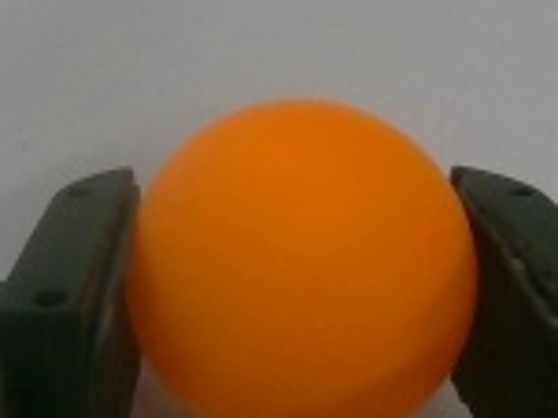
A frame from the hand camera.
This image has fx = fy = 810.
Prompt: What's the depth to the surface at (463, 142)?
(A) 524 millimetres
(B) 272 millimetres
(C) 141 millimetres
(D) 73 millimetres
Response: C

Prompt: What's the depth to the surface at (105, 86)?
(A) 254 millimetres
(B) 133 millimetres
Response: B

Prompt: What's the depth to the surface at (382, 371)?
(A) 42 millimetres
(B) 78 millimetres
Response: B

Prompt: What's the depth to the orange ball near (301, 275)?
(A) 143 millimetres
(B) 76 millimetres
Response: B

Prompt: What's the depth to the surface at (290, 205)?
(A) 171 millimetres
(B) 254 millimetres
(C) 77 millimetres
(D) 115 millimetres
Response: C

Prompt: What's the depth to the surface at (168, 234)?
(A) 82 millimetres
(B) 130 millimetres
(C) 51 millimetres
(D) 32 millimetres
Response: A

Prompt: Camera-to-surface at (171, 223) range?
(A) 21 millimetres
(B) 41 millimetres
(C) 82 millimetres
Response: C

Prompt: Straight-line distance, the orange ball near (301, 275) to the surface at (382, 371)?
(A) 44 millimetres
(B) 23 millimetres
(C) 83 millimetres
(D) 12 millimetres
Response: D

